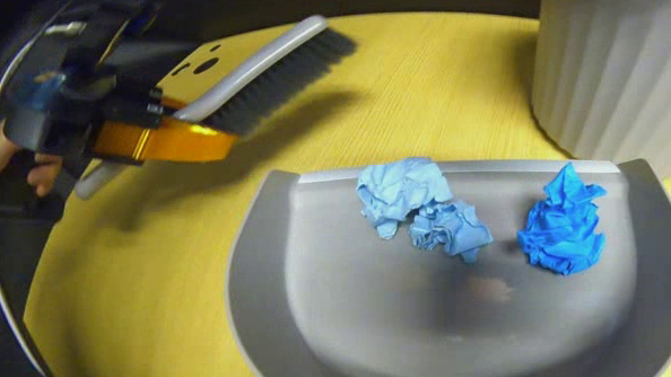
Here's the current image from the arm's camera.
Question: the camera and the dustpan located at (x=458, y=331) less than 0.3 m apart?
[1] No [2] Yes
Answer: [2] Yes

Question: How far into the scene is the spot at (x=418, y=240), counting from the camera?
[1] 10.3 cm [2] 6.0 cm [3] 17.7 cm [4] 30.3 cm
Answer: [3] 17.7 cm

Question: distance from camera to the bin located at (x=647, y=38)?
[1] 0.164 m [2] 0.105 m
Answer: [2] 0.105 m

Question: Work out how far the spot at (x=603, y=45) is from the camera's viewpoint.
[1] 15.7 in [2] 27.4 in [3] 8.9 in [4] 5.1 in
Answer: [4] 5.1 in

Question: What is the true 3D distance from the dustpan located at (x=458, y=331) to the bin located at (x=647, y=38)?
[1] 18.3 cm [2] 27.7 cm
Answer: [1] 18.3 cm

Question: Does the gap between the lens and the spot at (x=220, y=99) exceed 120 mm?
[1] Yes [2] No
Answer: [1] Yes

